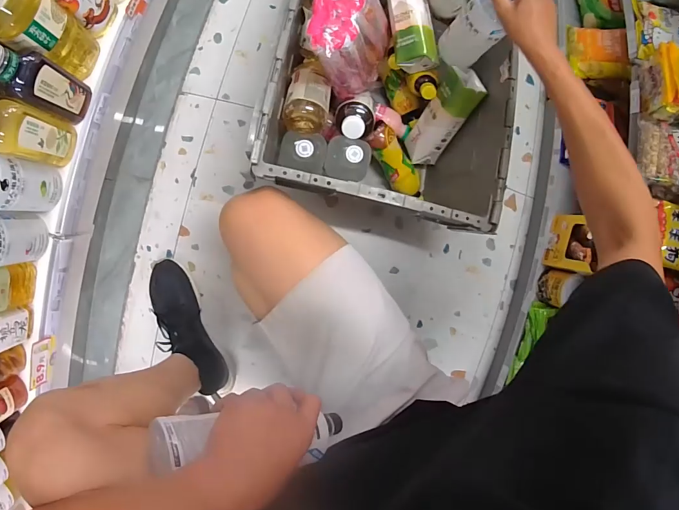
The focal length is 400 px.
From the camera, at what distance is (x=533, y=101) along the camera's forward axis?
3.051 ft

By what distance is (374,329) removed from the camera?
53.4 centimetres

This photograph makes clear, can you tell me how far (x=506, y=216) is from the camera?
940 millimetres

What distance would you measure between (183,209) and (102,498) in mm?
671

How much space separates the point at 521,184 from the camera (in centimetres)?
94.2

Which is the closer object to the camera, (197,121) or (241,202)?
(241,202)

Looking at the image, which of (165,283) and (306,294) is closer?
(306,294)

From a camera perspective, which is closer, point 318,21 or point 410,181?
point 318,21

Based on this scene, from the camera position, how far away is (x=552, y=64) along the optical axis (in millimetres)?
424

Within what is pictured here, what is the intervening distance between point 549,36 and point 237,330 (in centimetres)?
83.2

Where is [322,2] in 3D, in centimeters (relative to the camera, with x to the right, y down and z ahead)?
(-1.4, -35.8, 48.4)

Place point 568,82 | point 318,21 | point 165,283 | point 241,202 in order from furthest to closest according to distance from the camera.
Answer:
point 165,283, point 241,202, point 318,21, point 568,82

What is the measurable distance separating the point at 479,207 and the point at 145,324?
75.2cm

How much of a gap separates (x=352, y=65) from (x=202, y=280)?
1.819 ft

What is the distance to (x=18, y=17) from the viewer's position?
33.2cm

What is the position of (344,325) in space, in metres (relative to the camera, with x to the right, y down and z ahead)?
(0.007, 0.093, 0.524)

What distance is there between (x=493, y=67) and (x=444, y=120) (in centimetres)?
14.9

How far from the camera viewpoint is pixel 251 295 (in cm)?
58.5

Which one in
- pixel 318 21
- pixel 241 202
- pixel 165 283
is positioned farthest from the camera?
pixel 165 283

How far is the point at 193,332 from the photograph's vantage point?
2.439 ft

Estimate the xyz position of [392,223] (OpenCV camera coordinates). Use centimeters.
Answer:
(12.0, -6.9, 88.8)

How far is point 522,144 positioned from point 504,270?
328mm

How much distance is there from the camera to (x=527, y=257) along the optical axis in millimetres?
935
